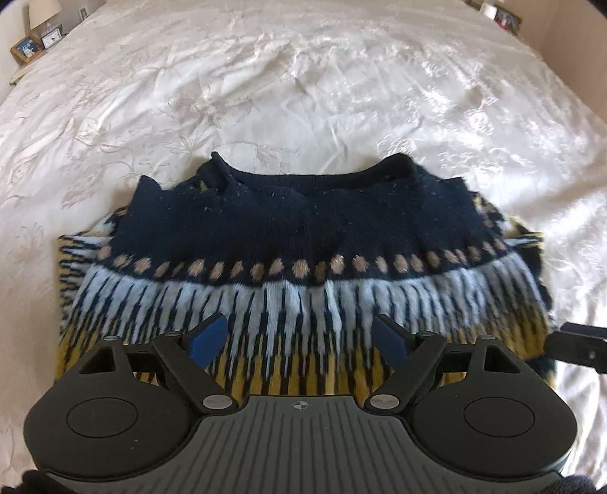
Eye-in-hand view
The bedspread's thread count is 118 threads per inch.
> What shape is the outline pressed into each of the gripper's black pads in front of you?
Oval
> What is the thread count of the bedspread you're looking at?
The bedspread's thread count is 118 threads per inch.
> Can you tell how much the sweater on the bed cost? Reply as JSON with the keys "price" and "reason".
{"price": null, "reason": "The photo doesn't show what the sweater cost."}
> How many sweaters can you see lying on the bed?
One sweater
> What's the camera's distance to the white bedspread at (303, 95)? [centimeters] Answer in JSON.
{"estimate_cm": 29.2}
